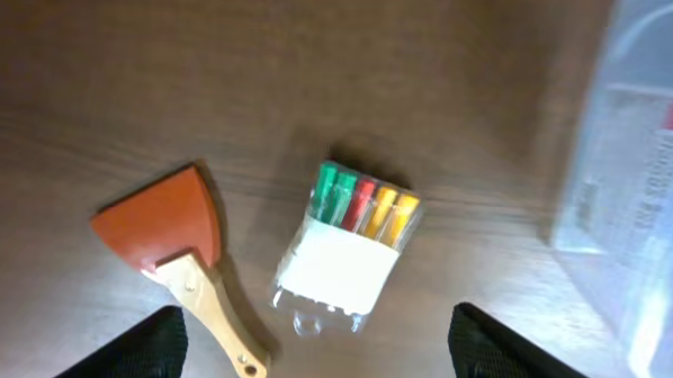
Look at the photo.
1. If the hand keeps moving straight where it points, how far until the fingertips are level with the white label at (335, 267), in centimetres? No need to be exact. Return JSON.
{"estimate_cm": 12}
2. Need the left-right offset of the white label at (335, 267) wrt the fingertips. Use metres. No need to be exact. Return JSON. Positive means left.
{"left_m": -0.01}
